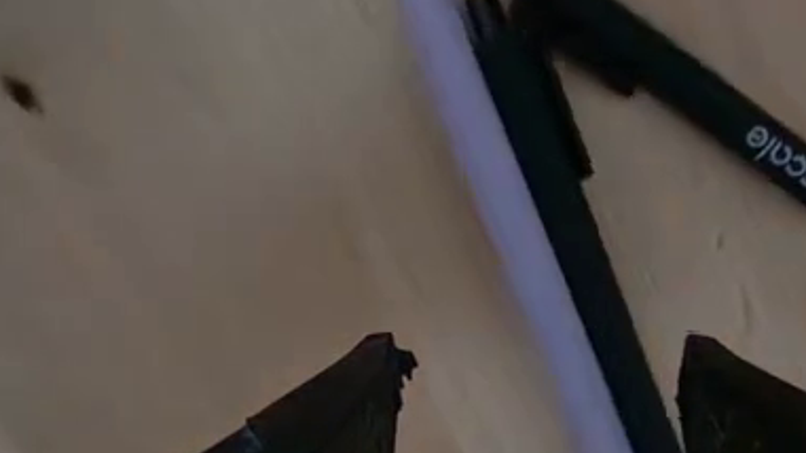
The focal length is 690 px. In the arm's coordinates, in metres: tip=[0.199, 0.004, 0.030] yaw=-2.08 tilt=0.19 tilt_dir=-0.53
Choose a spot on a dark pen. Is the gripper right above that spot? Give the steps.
Dark pen: pixel (580, 272)
Spot straight below the gripper: (514, 290)
Gap right in the image ≈ 0.015 m
Gap up in the image ≈ 0.005 m
Image right, in the arm's axes = (cos(yaw), sin(yaw)) = (cos(-2.08), sin(-2.08)) = (-0.487, -0.873)
Image up, in the arm's axes = (-sin(yaw), cos(yaw)) = (0.873, -0.487)
Move = gap right × image right + gap up × image up = 0.015 × (-0.487, -0.873) + 0.005 × (0.873, -0.487) = (-0.003, -0.016) m
Goal = tip + move = (0.199, 0.004) + (-0.003, -0.016) = (0.196, -0.012) m
Length of the move = √((-0.003)² + (-0.016)²) = 0.016 m
Lined up (within 0.02 m)? 0.016 < 0.02, so yes
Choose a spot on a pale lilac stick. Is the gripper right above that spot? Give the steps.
Pale lilac stick: pixel (515, 240)
Spot straight below the gripper: (514, 290)
Gap right in the image ≈ 0.000 m
Gap up in the image ≈ 0.012 m
Image right, in the arm's axes = (cos(yaw), sin(yaw)) = (cos(-2.08), sin(-2.08)) = (-0.487, -0.873)
Image up, in the arm's axes = (-sin(yaw), cos(yaw)) = (0.873, -0.487)
Move = gap right × image right + gap up × image up = 0.000 × (-0.487, -0.873) + 0.012 × (0.873, -0.487) = (0.010, -0.006) m
Goal = tip + move = (0.199, 0.004) + (0.010, -0.006) = (0.209, -0.002) m
Length of the move = √(0.010² + (-0.006)²) = 0.012 m
Lined up (within 0.02 m)? 0.012 < 0.02, so yes
